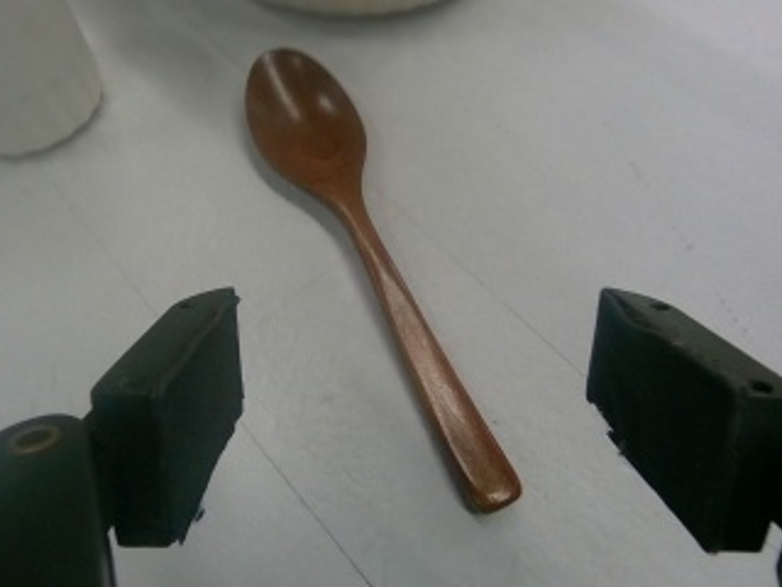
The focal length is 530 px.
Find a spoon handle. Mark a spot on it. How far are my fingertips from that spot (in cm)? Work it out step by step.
Where the fingertips would meet: at (410, 323), depth ≈ 11.2 cm
Spoon handle: at (485, 470), depth ≈ 15.7 cm
Ahead = object depth - fingertip depth = 15.7 - 11.2 = 4.5 cm
Right of the fingertips ≈ 2.6 cm
Down from the fingertips ≈ 4.6 cm
Total distance = √(ahead² + right² + down²) = √(4.5² + 2.6² + 4.6²) = 6.9 cm
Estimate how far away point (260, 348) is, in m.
0.177
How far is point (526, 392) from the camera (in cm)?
17.4
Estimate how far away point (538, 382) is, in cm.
17.5
